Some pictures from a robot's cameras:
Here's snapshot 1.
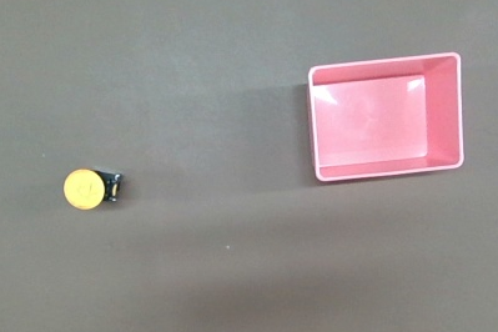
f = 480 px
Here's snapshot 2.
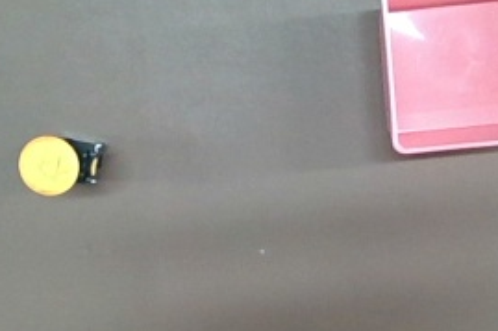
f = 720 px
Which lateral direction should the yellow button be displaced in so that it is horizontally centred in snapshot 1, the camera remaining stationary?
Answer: right
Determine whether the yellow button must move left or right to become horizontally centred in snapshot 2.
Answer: right
